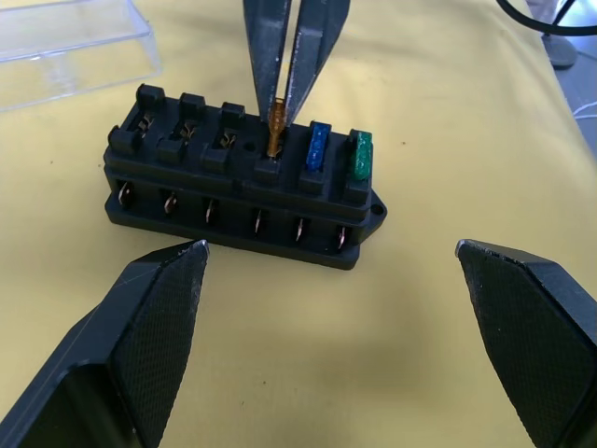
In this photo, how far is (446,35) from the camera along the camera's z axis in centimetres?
24.3

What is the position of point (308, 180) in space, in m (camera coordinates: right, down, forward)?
(0.003, -0.013, 0.118)

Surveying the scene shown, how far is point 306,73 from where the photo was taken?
118mm

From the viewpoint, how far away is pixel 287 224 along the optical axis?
13.2 cm

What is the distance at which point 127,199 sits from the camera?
133 millimetres

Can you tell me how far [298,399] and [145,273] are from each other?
6.3 cm

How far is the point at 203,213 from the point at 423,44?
0.612 feet

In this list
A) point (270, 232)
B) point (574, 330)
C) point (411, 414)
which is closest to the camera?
point (574, 330)

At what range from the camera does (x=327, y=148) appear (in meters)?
0.132

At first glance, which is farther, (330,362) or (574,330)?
(330,362)

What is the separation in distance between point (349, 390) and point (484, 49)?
0.765 feet

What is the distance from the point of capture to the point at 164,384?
71mm

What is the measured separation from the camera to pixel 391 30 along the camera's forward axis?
0.237m

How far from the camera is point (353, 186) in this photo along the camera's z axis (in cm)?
11.9

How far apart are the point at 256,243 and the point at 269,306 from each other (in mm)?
23

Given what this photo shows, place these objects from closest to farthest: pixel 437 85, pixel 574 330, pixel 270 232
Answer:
pixel 574 330
pixel 270 232
pixel 437 85

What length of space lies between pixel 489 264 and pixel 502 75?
19.1 cm

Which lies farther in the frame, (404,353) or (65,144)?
(65,144)

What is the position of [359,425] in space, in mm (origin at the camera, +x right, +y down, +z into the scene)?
(18, 58, 105)

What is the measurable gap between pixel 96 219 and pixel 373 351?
0.111 m

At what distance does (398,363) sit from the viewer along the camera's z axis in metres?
0.115

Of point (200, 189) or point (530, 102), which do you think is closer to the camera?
point (200, 189)

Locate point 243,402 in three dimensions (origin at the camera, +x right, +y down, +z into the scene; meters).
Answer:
(-0.016, 0.052, 0.105)
